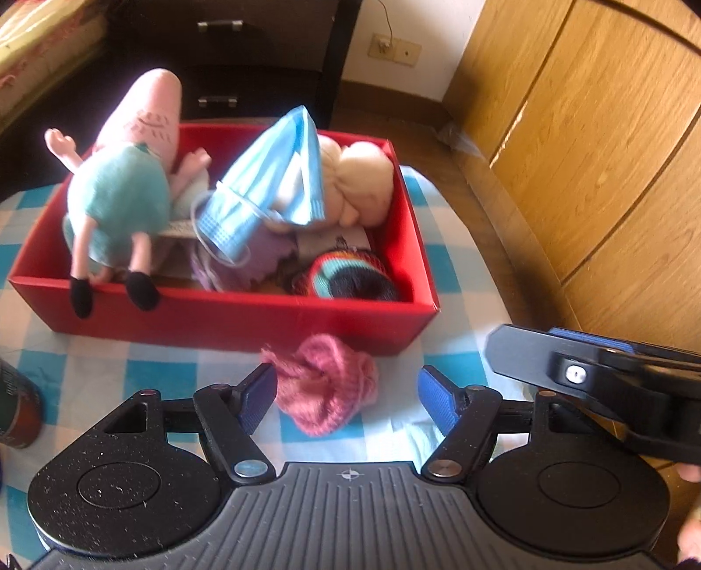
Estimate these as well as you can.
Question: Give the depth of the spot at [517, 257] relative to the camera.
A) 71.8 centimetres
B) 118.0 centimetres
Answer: A

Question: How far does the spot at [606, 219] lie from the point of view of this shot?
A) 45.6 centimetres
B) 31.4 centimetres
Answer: A

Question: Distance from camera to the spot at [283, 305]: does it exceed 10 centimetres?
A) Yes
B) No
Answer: A

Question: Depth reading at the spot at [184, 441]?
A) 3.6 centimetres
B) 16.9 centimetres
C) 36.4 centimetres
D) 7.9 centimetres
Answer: B

